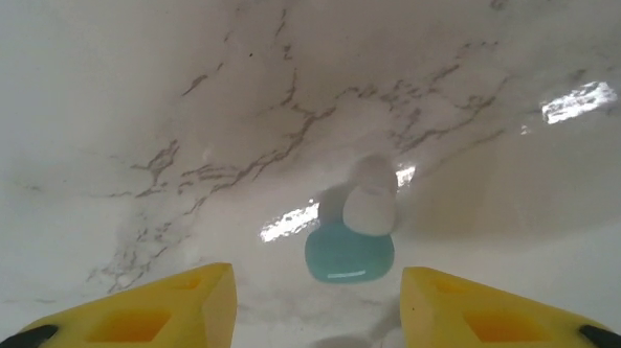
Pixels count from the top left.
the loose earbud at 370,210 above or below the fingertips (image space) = above
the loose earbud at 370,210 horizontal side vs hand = right
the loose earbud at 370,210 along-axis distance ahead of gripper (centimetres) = 1
